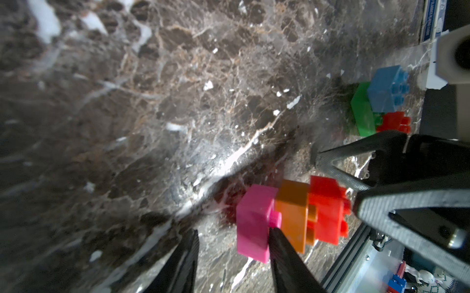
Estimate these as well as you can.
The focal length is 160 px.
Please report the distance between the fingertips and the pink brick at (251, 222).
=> 1.4 centimeters
